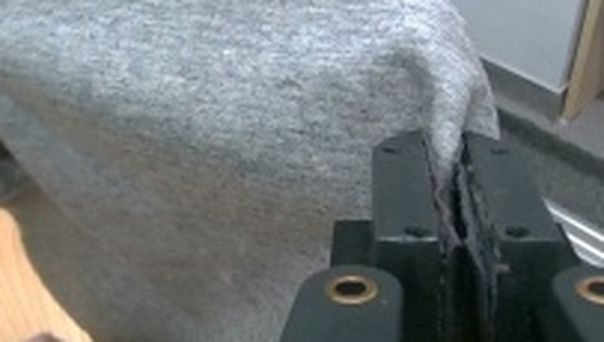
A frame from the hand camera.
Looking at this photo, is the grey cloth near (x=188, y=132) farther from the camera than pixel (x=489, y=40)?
No.
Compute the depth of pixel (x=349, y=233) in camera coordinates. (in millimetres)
The depth is 92 mm.
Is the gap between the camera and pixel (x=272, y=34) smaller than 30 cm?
Yes.
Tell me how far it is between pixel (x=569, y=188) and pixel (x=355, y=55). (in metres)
Straight line: 1.299 m.
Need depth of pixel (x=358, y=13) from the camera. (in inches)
It's 4.9 in away.
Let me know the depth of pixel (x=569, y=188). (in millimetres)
About 1297 mm.
